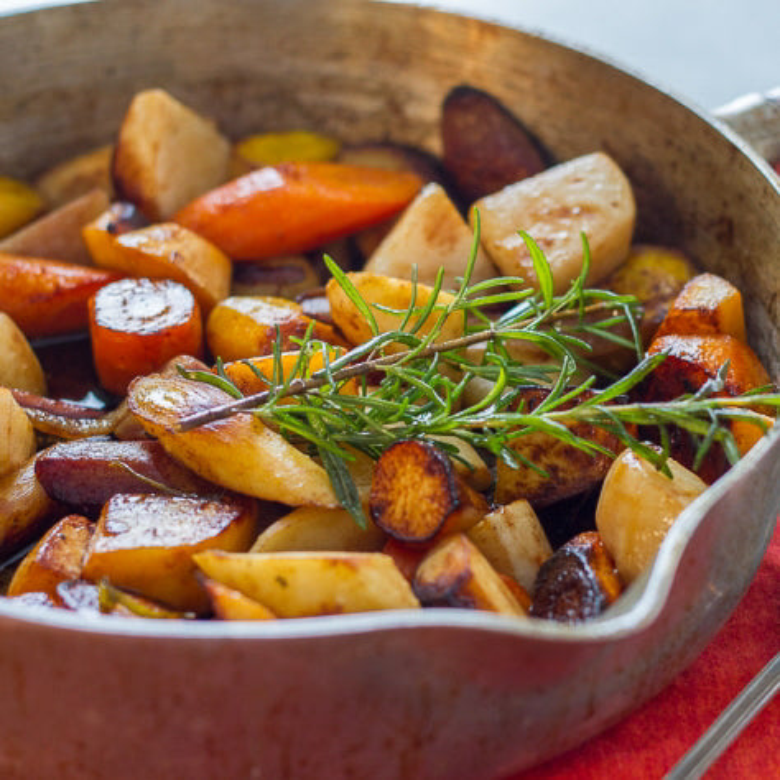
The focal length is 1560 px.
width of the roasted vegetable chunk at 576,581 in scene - 2.1 cm.
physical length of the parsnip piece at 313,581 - 4.7 cm.
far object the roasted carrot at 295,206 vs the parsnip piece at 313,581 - The roasted carrot.
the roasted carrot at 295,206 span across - 2.8 cm.
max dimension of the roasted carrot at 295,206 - 8.0 cm.
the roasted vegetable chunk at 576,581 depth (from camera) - 35.6 cm.
